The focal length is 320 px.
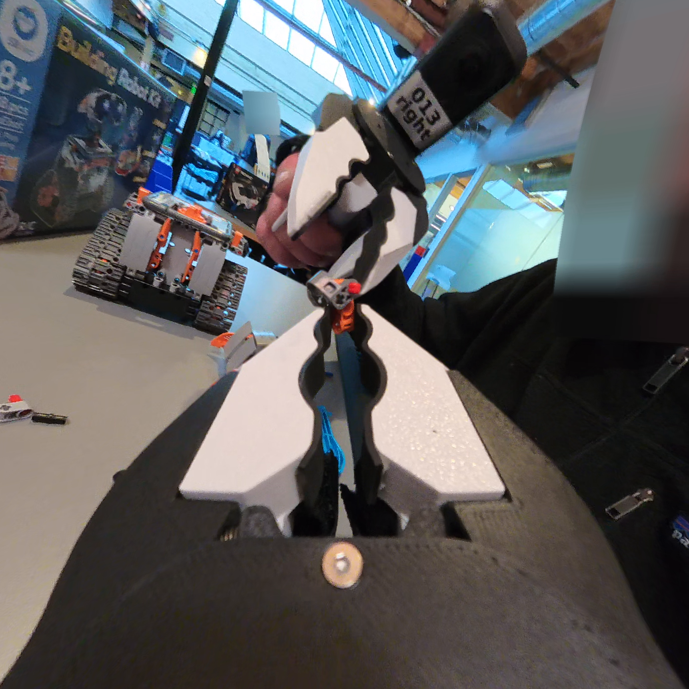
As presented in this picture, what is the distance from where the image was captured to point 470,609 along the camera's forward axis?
4.5 cm

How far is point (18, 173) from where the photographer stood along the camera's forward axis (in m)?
0.311

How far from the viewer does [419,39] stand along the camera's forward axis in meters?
3.458

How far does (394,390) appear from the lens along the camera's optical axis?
0.087 meters

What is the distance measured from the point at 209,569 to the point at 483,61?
0.831 ft

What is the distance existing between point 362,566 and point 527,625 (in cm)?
2.3

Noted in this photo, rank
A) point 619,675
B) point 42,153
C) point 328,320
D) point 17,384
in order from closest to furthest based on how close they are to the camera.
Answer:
point 619,675 → point 328,320 → point 17,384 → point 42,153

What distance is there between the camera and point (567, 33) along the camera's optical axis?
114.71 inches

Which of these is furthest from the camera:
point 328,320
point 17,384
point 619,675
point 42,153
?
point 42,153

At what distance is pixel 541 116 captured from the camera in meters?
3.342

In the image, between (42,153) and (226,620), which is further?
(42,153)

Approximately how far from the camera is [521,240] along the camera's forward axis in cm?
361.5

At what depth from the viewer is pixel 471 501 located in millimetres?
62

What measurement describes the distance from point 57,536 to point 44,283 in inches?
10.51

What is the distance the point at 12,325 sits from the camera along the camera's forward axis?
247mm

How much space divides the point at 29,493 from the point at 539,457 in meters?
0.225

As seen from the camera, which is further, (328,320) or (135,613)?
(328,320)

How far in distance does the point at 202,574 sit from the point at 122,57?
52.2cm

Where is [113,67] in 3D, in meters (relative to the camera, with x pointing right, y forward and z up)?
(-0.254, 0.353, 0.305)

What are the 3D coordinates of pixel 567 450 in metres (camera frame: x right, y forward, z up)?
(0.186, 0.269, -0.088)

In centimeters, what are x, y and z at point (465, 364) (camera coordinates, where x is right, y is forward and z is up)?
(15.6, 41.4, -2.6)

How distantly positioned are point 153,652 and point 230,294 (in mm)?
370

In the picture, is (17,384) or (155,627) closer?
(155,627)
